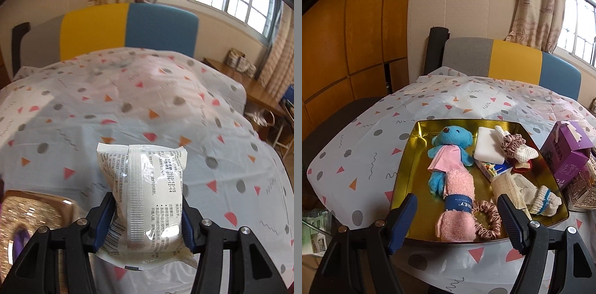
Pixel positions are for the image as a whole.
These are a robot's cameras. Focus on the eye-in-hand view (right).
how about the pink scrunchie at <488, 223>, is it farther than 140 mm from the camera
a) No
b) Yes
b
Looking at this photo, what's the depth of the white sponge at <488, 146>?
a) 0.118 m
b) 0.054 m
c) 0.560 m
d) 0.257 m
d
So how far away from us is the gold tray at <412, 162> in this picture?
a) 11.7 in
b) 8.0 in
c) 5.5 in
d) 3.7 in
a
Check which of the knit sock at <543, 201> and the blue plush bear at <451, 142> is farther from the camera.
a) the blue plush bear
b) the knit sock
a
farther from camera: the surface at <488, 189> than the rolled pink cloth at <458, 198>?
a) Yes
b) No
a
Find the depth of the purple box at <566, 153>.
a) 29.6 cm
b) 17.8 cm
b
